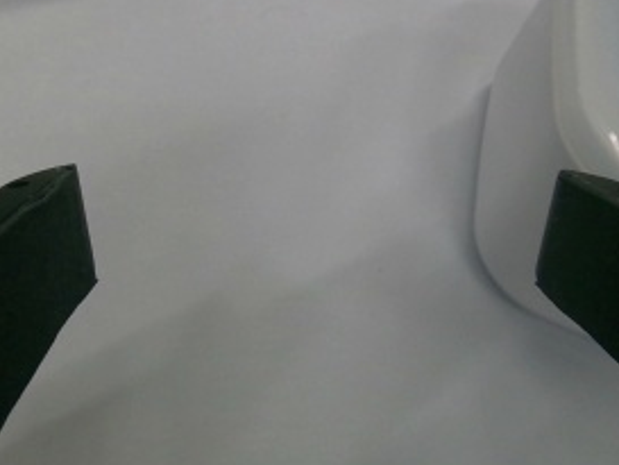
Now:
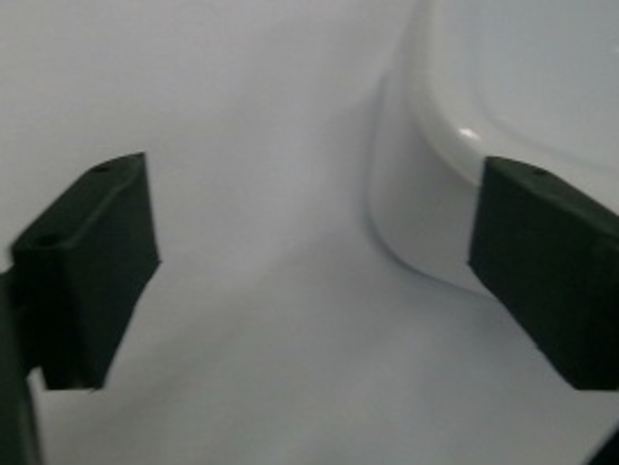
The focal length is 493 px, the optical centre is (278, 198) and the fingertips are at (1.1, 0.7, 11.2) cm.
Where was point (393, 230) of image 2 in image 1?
[494, 250]
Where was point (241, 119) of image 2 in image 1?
[319, 127]
